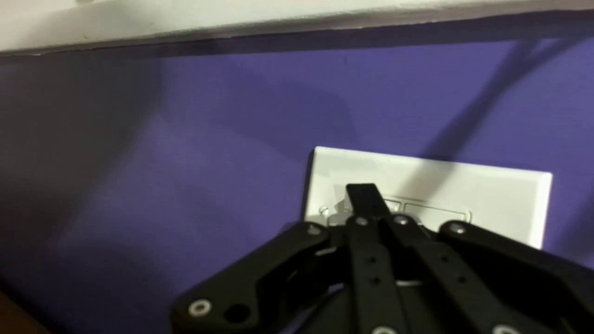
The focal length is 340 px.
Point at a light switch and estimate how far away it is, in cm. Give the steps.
Position in the image: (492, 190)
Edge pixels: (306, 184), (547, 211)
Span in pixels = sqrt((547 - 306)^2 + (211 - 184)^2) = 243 px
True span: about 12.6 cm
Depth = focal length * true span / span in pixels = 340 * 12.6 / 243 = 17.6 cm
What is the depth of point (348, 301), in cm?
8.8
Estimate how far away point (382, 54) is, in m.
0.20
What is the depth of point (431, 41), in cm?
18.5
